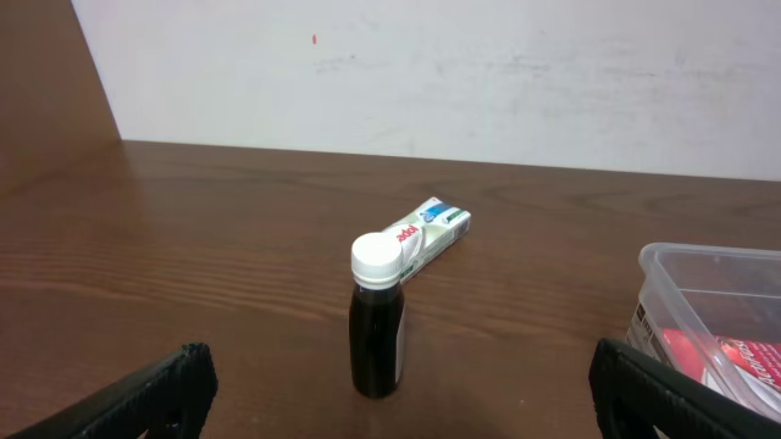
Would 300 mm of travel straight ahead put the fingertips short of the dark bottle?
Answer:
Nope
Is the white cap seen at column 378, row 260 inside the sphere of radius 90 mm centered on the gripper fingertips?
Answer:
Nope
